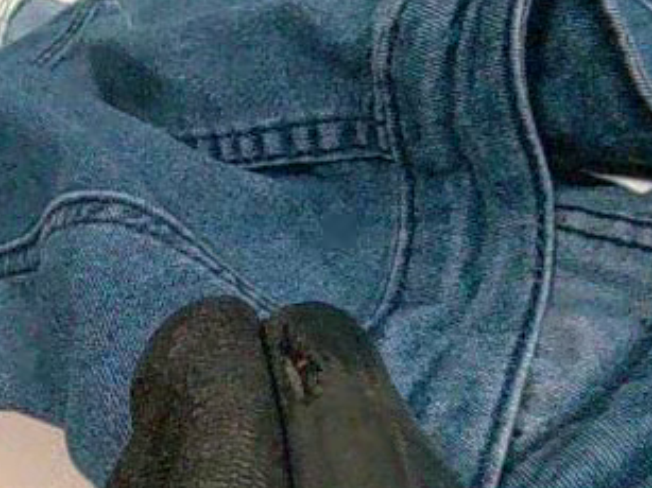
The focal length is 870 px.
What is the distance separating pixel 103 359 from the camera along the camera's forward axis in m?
0.141

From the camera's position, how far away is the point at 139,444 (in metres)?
0.070

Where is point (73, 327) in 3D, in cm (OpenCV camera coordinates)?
(-4.5, 1.5, 14.8)

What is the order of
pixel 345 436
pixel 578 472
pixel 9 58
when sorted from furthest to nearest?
pixel 9 58
pixel 578 472
pixel 345 436

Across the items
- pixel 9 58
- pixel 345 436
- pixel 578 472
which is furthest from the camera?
pixel 9 58

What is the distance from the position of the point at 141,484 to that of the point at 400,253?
0.131 meters

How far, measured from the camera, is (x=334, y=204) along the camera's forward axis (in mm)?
200

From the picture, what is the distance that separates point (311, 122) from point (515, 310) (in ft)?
0.204

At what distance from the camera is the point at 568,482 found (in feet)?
0.477

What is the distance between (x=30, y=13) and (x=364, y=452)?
33.0 centimetres

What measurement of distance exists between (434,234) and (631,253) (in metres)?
0.040

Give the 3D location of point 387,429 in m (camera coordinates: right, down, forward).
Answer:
(0.005, 0.015, 0.072)

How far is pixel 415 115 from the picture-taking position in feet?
0.602

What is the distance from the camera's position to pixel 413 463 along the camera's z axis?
2.75 inches

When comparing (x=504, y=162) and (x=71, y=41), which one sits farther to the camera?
(x=71, y=41)

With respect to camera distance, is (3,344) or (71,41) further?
(71,41)

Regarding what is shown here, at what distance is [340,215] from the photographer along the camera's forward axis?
0.654 ft

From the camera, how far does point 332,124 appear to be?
0.197 m

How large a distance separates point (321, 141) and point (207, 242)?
4.3 cm

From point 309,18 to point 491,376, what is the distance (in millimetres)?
89

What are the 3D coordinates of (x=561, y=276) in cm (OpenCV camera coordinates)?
(4.8, 0.7, 18.6)

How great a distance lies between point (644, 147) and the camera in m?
0.188

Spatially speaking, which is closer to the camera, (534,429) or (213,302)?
(213,302)
